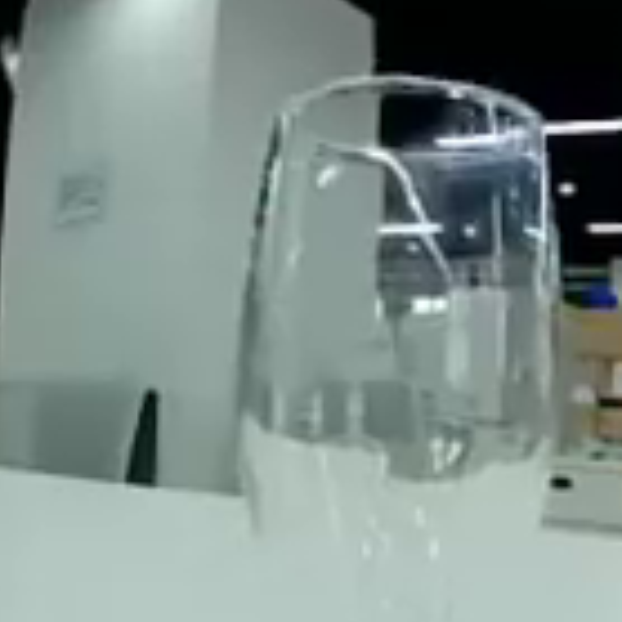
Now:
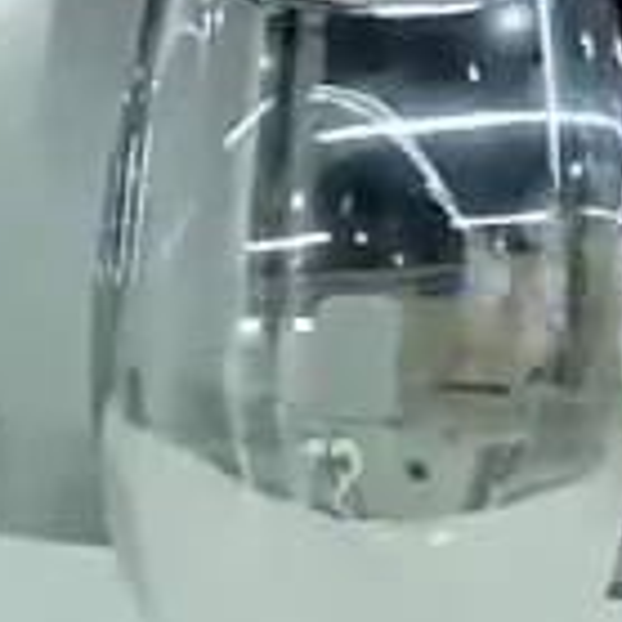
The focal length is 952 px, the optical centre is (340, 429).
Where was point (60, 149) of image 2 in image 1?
[225, 154]
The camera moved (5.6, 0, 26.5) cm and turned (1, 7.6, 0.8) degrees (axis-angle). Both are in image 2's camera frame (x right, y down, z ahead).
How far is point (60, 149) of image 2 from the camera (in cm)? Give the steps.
Match in image 1: (225, 154)
Lens distortion: too large to triangulate
Estimated depth: about 263.4 cm
